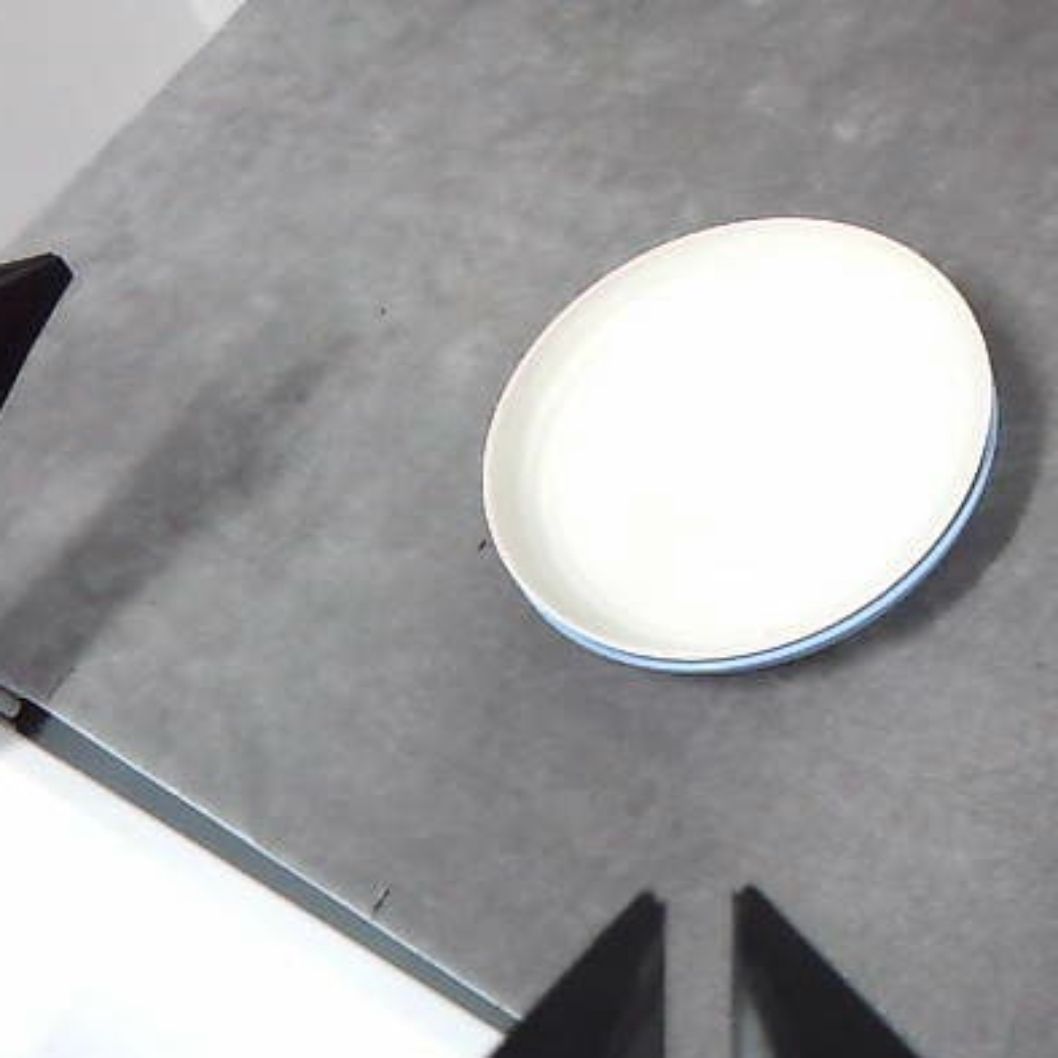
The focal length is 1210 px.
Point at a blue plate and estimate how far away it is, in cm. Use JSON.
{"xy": [699, 659], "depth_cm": 42.0}
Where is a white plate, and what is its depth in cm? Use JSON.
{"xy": [739, 433], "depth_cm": 49.1}
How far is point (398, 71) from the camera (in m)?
0.733
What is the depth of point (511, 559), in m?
0.467
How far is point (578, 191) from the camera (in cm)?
61.8
